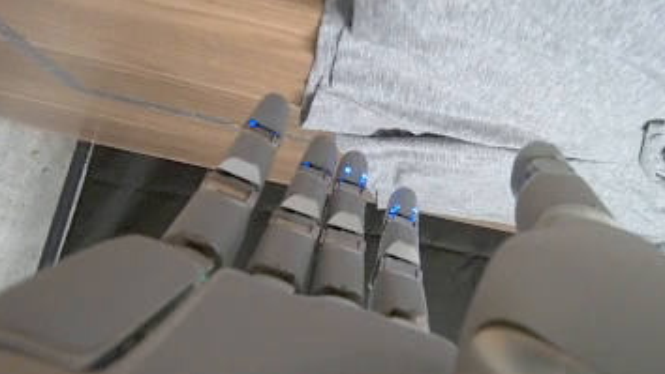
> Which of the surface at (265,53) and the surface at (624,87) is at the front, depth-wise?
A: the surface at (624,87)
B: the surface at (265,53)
A
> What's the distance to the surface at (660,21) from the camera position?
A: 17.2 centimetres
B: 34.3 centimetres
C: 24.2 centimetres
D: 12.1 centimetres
A
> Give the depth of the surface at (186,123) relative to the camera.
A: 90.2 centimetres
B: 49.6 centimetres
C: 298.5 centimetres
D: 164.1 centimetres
B
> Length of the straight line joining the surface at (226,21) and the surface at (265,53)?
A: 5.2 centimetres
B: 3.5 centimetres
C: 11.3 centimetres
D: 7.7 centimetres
B
